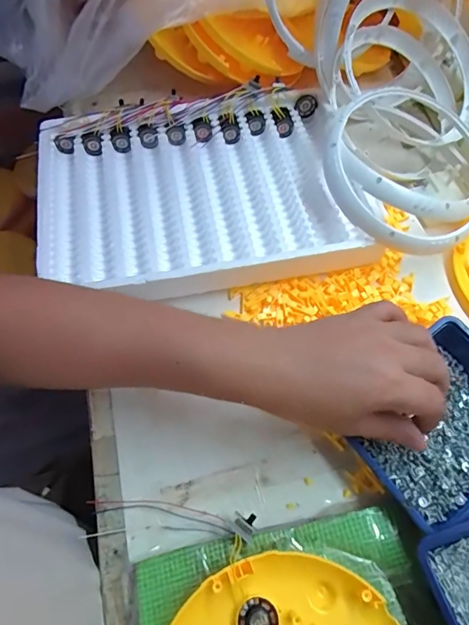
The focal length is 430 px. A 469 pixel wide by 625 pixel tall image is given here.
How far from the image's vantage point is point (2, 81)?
882 millimetres

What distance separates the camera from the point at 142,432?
0.390 metres

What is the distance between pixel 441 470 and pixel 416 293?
183 millimetres

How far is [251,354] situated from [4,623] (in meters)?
0.205

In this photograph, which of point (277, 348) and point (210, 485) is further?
point (210, 485)

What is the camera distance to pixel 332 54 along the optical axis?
19.29 inches

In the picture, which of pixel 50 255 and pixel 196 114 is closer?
pixel 50 255

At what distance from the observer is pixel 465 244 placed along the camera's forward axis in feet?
1.542

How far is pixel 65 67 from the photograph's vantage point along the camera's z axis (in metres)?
0.498

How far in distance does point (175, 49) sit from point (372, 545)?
59.2 cm

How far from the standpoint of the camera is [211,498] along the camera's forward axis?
36.6 cm

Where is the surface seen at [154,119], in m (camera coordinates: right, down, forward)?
(-0.095, -0.230, 0.518)

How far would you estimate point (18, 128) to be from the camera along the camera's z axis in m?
0.955

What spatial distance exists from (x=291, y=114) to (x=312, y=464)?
0.408 meters

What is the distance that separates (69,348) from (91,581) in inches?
7.26

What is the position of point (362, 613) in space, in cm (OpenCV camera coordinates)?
(9.2, 21.6, 31.1)

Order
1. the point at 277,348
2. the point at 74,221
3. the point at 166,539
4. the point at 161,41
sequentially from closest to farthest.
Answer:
the point at 277,348, the point at 166,539, the point at 74,221, the point at 161,41

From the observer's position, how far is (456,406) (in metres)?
0.370

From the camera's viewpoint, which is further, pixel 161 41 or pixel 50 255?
pixel 161 41

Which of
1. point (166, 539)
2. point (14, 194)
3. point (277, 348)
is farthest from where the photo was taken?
point (14, 194)

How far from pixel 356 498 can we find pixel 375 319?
0.158 meters

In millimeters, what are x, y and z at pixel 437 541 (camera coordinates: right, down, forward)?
(143, 162, 307)

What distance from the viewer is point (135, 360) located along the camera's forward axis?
302 millimetres
